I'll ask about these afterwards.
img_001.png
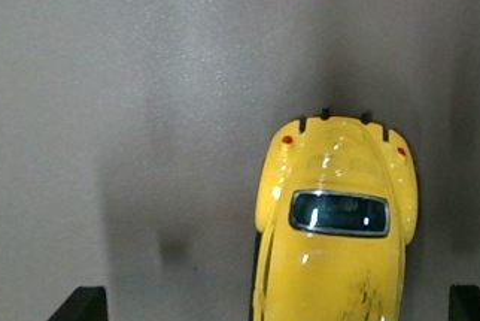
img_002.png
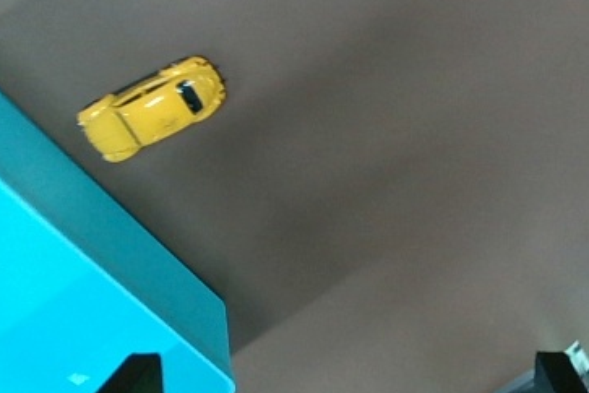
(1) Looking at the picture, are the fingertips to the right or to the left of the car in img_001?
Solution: left
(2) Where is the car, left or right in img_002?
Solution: left
